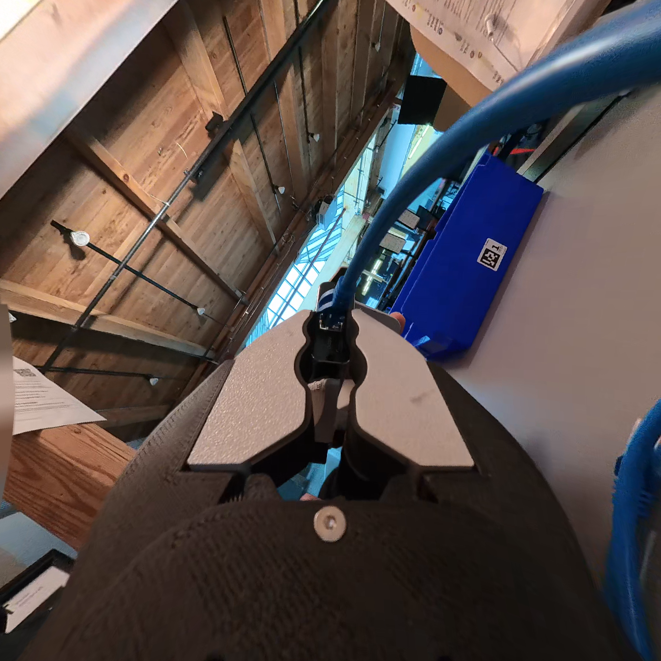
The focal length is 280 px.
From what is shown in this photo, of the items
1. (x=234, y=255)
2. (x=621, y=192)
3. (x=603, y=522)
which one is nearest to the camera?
(x=603, y=522)

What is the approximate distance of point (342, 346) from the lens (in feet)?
0.451

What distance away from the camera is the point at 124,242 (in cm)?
289.8

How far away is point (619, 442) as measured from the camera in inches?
5.25

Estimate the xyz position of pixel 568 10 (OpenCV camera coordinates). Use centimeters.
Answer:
(22.0, -29.7, 25.7)

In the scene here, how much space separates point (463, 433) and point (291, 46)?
4.363 m

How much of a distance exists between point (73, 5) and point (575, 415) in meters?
2.408

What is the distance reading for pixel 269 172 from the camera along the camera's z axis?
4.608 m

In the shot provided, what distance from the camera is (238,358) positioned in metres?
0.095

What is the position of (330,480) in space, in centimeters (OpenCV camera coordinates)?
(0.0, 13.7, 25.2)

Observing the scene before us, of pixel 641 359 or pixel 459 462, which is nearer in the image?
pixel 459 462

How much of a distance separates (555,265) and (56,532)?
3.644 feet

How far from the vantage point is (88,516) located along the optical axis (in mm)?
674

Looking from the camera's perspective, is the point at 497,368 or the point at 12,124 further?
the point at 12,124

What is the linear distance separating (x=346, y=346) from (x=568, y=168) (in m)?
0.439

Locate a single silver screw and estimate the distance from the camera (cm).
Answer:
(329, 523), 5.2 cm

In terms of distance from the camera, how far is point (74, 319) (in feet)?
8.225

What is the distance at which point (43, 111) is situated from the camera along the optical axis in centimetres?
112.0
